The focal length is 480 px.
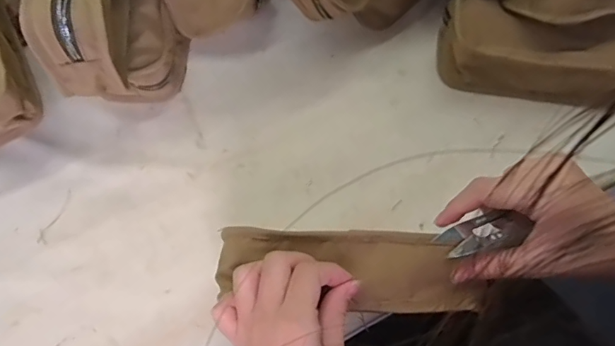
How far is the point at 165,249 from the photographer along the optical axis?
0.415m

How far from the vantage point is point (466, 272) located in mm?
312

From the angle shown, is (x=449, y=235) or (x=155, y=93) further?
(x=155, y=93)

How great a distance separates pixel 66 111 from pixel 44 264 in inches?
5.98

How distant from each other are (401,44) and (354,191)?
16.4 centimetres

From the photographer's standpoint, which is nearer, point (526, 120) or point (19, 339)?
point (19, 339)

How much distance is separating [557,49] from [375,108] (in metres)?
0.164

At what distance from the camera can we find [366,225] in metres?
0.422

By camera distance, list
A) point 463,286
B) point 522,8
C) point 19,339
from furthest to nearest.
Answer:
1. point 522,8
2. point 19,339
3. point 463,286

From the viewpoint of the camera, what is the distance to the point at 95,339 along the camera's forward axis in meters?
0.382

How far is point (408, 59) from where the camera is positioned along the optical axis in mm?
485

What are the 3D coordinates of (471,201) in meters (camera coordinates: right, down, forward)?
(0.107, 0.019, 0.315)

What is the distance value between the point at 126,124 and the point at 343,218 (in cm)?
22.8

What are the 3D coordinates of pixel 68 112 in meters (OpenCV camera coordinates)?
(-0.235, -0.058, 0.462)

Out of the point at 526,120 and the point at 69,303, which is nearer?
the point at 69,303

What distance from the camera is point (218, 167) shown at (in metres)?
0.445

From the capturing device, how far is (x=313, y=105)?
0.470 m

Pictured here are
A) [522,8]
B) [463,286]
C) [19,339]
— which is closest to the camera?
[463,286]

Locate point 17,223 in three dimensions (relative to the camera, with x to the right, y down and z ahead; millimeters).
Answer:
(-264, 46, 418)

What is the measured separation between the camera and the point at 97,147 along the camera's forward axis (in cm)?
44.7

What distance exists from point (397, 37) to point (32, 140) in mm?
373

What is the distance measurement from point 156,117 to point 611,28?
16.66 inches

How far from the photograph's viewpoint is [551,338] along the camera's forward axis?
1.845 feet
